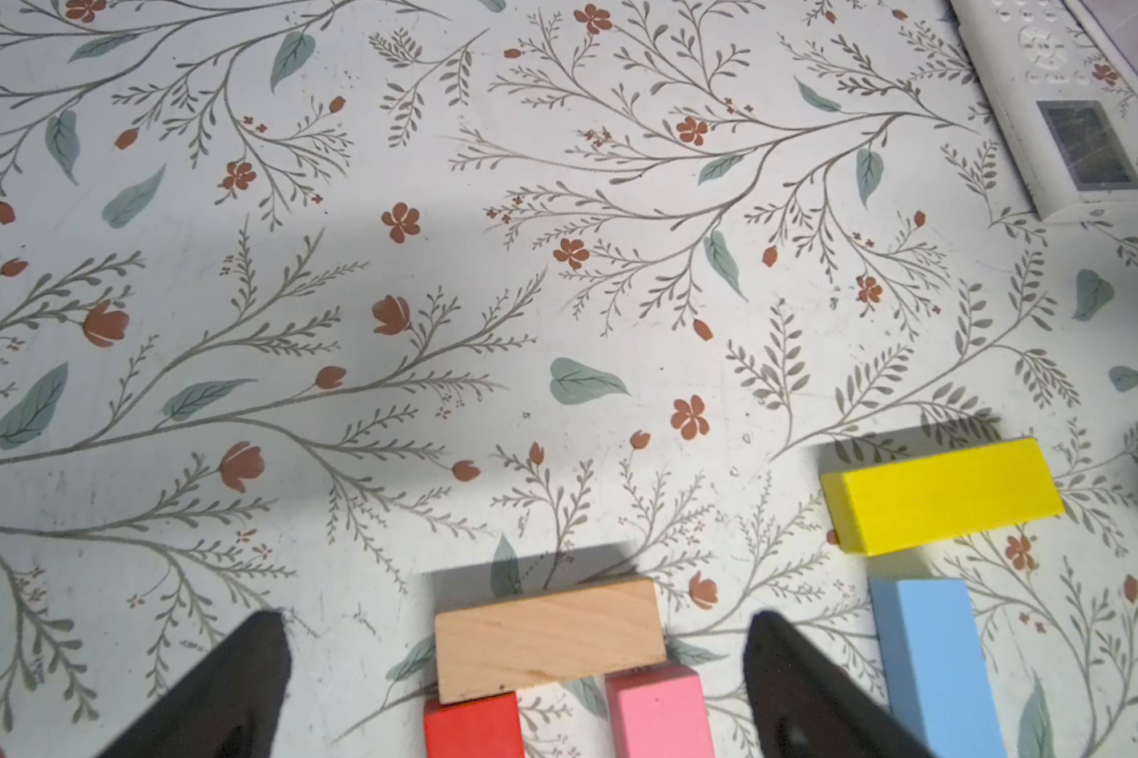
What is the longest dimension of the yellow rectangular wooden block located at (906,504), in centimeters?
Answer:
9.2 cm
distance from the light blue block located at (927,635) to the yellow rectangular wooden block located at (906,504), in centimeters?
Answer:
4.2 cm
